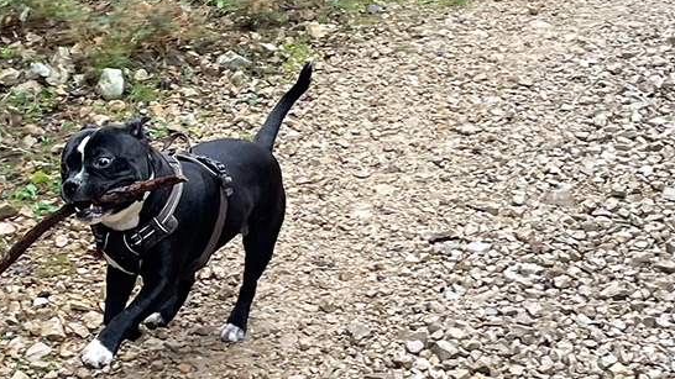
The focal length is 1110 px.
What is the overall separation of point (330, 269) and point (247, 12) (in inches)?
84.4

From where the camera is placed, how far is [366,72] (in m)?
5.46

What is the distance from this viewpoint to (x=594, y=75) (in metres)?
5.39

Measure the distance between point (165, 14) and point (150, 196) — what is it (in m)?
2.64

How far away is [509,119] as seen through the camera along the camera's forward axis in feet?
16.5

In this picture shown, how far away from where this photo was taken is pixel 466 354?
354cm

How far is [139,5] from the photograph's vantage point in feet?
17.8

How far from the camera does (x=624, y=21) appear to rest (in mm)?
5973

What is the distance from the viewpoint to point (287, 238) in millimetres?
4158

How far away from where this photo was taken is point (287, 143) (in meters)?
4.84

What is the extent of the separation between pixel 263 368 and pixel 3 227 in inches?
48.8

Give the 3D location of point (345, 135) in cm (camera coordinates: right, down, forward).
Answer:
(3, -24, 492)

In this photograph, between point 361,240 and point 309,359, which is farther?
point 361,240

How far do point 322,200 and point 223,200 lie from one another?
1.26 meters

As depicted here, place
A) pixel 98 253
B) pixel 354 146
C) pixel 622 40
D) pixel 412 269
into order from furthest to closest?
1. pixel 622 40
2. pixel 354 146
3. pixel 412 269
4. pixel 98 253

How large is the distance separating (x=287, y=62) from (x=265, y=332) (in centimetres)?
212

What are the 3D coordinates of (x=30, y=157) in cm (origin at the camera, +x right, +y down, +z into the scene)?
(-124, -13, 448)

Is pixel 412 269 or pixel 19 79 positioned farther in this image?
pixel 19 79

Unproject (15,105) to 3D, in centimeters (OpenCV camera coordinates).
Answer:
(-138, -36, 474)

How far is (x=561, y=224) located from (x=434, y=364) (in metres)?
1.02

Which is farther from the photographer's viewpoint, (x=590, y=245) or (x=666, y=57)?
(x=666, y=57)

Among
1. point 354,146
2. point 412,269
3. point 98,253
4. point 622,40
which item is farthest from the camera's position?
point 622,40

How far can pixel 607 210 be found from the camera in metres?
4.33
